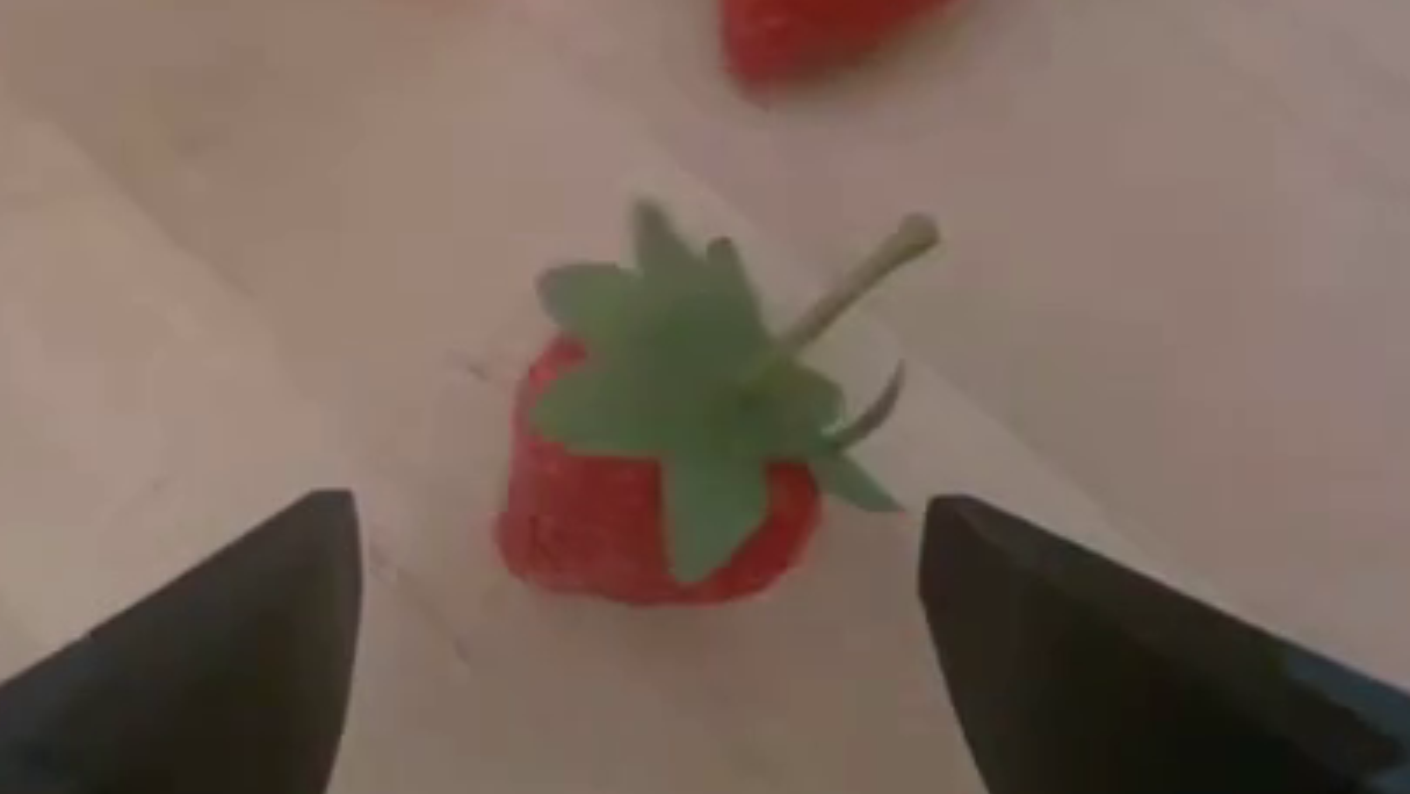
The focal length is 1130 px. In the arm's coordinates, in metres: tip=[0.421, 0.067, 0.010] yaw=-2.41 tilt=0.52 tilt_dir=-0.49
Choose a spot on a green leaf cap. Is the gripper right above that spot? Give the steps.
Green leaf cap: pixel (691, 395)
Where the gripper would land: (669, 548)
Offset right in the image ≈ 0.002 m
Offset up in the image ≈ 0.014 m
Image right, in the arm's axes = (cos(yaw), sin(yaw)) = (cos(-2.41), sin(-2.41)) = (-0.744, -0.668)
Image up, in the arm's axes = (-sin(yaw), cos(yaw)) = (0.668, -0.744)
Move = offset right * image right + offset up * image up = 0.002 * (-0.744, -0.668) + 0.014 * (0.668, -0.744) = (0.008, -0.012) m
New position = tip + move = (0.421, 0.067) + (0.008, -0.012) = (0.429, 0.055) m
Distance to move = sqrt(0.008^2 + (-0.012)^2) = 0.014 m
Lined up (within 0.02 m)? 0.014 < 0.02, so yes
